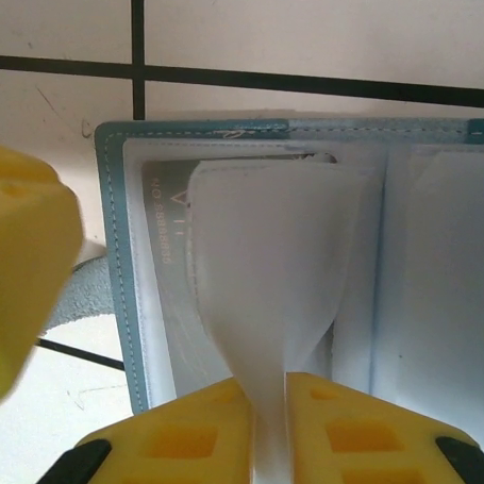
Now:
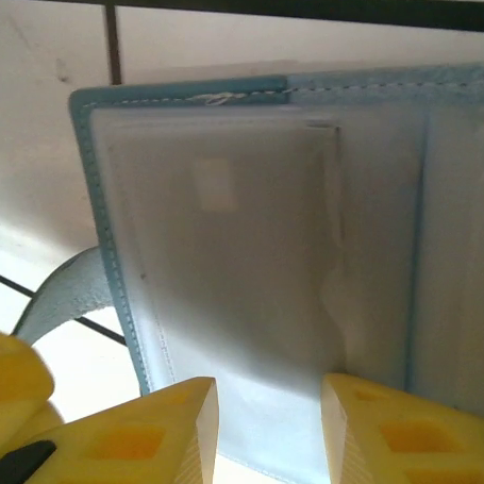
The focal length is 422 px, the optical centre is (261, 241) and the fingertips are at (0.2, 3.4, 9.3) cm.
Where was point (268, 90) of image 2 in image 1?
[274, 129]
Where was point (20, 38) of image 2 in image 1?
[47, 105]
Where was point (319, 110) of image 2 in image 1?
[311, 144]
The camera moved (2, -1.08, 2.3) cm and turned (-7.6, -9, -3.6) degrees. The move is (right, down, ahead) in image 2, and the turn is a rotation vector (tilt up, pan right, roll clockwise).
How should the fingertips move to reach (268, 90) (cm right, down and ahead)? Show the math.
In image 1: (274, 129)
Lens distortion: small
Corrected for the turn = (274, 129) rotated by (7.6, 9, 3.6) degrees = (353, 67)
Parallax in x = 353 − 268 = 85 px
Pixels from centre = 353 − 261 = 92 px
Depth = (focal length × move right − pixels from centre × move ahead) / parallax = (422 × 2 − 92 × 2.3) / 85 = (844 − 211.6) / 85 = 632.4 / 85 = 7.4 cm
Right of the camera = (x − centre x) × depth / focal length = (268 − 261) × 7.4 / 422 = 0.1 cm
Down from the camera = (y − centre y) × depth / focal length = (90 − 241) × 7.4 / 422 = -2.6 cm
Offset = (right, down, depth) − fingertips = (0.1, -2.6, 7.4) − (0.2, 3.4, 9.3) = (-0.1, -6.0, -1.9) cm
Between the fingers? no
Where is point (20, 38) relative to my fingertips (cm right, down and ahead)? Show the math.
In image 1: (47, 105)
Lens distortion: small
Corrected for the turn = (47, 105) rotated by (7.6, 9, 3.6) degrees = (126, 40)
Parallax in x = 126 − 20 = 106 px
Pixels from centre = 126 − 261 = -135 px
Depth = (focal length × move right − pixels from centre × move ahead) / parallax = (422 × 2 − (-135) × 2.3) / 106 = (844 − (-310.5)) / 106 = 1154.5 / 106 = 10.9 cm
Right of the camera = (x − centre x) × depth / focal length = (20 − 261) × 10.9 / 422 = -6.2 cm
Down from the camera = (y − centre y) × depth / focal length = (38 − 241) × 10.9 / 422 = -5.2 cm
Offset = (right, down, depth) − fingertips = (-6.2, -5.2, 10.9) − (0.2, 3.4, 9.3) = (-6.4, -8.6, 1.6) cm
Between the fingers? no
